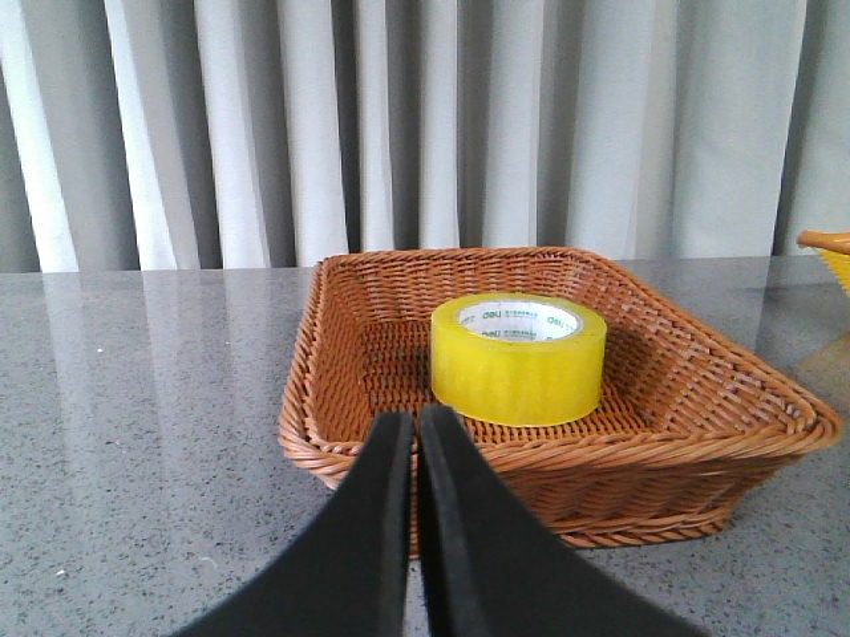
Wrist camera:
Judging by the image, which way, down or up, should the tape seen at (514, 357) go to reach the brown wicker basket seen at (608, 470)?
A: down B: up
A
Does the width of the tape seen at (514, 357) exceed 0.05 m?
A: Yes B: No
A
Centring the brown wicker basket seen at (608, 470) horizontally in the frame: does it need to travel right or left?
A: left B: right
A
